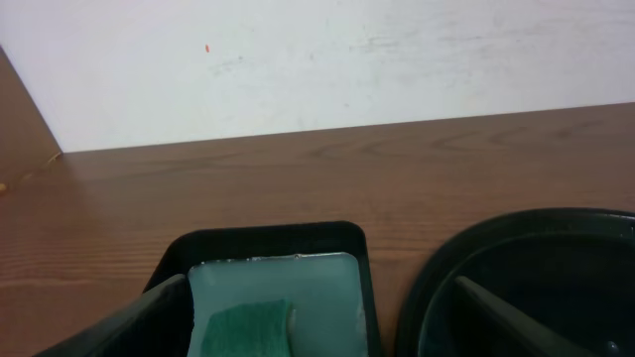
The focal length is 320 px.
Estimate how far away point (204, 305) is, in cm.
29.0
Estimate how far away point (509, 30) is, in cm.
52.1
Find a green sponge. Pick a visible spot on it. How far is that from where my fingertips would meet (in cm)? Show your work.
Where the fingertips would meet: pixel (316, 293), depth ≈ 9.5 cm
Green sponge: pixel (245, 332), depth ≈ 23.6 cm
Ahead = object depth - fingertip depth = 23.6 - 9.5 = 14.1 cm
Right of the fingertips ≈ -5.4 cm
Down from the fingertips ≈ 7.9 cm
Distance = √(ahead² + right² + down²) = √(14.1² + (-5.4)² + 7.9²) = 17.0 cm
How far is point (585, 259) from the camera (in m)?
0.291
